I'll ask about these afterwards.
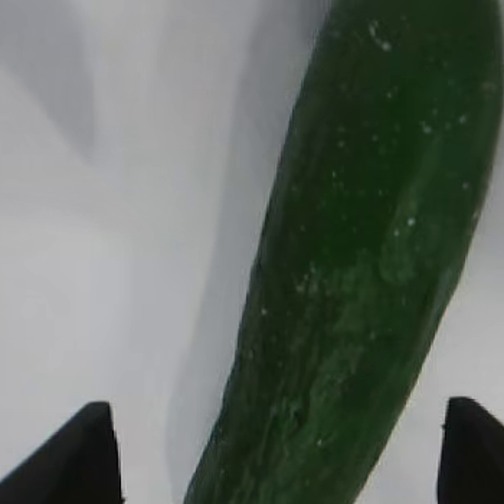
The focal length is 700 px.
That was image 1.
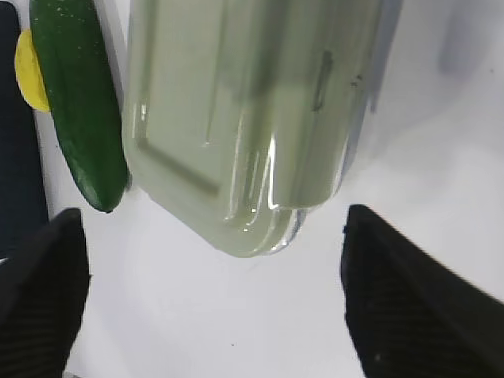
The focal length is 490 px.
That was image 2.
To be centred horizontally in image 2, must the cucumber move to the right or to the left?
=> right
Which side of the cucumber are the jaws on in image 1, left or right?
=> left
